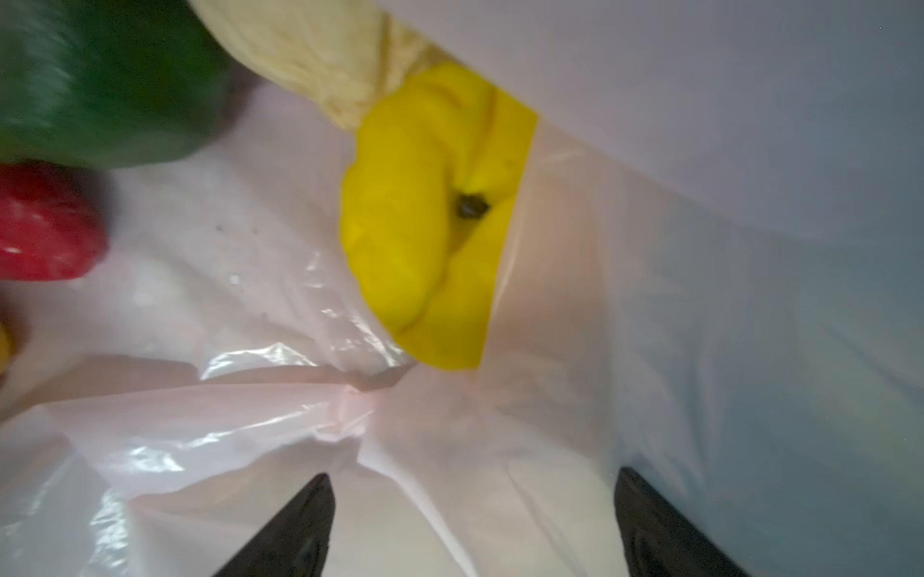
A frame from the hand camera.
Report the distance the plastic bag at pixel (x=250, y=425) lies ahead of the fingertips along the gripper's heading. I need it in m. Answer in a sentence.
Projected onto the approach axis, the distance from the fingertips to the plastic bag at pixel (x=250, y=425) comes to 0.035 m.
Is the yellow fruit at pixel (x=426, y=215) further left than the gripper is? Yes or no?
yes
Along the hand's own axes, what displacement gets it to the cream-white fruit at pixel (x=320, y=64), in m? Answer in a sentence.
In the tool frame, the offset from the fingertips to the cream-white fruit at pixel (x=320, y=64) is 0.035 m to the left, 0.100 m up and 0.036 m forward.
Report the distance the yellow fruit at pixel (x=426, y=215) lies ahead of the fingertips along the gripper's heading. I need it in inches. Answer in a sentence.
Ignoring sideways offset, the yellow fruit at pixel (x=426, y=215) is ahead of the fingertips along the tool axis by 1.1 in.
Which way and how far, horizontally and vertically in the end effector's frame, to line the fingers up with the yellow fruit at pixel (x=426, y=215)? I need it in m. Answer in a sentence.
The sideways and vertical offset from the gripper's axis to the yellow fruit at pixel (x=426, y=215) is 0.010 m to the left and 0.067 m up.
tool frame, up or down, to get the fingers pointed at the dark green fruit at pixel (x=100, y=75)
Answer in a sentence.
In the end effector's frame, pointing straight at the dark green fruit at pixel (x=100, y=75) requires the gripper to move up.
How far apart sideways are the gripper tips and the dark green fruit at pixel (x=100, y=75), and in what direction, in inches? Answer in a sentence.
With respect to the gripper tips, the lateral displacement of the dark green fruit at pixel (x=100, y=75) is 3.4 in to the left.
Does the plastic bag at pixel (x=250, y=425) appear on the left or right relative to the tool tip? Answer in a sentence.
With the gripper as reference, the plastic bag at pixel (x=250, y=425) sits to the left.
